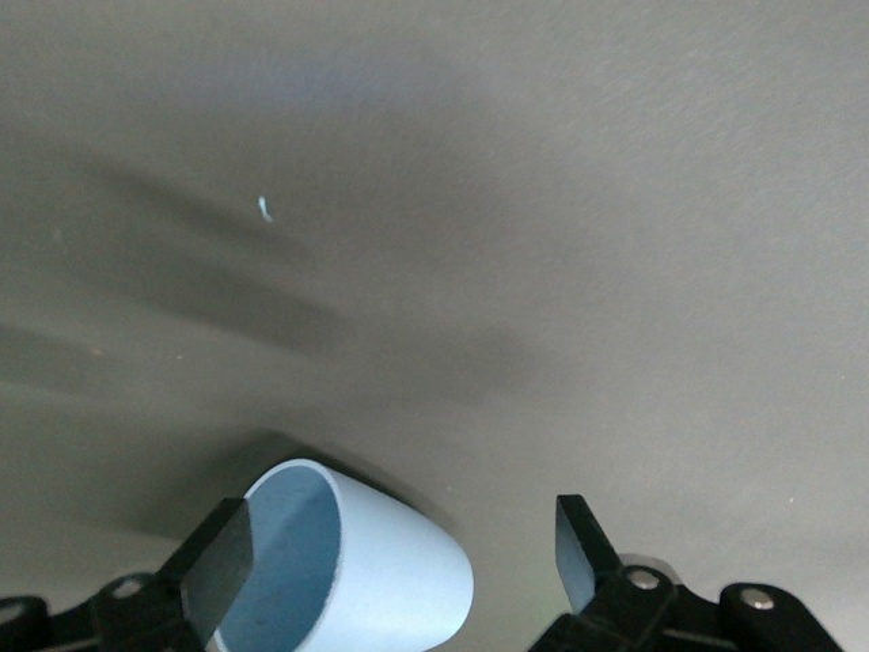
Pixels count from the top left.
1. How far away is the cup at (355, 573) from the hand's fingertips in millimeters?
It measures 35 millimetres.
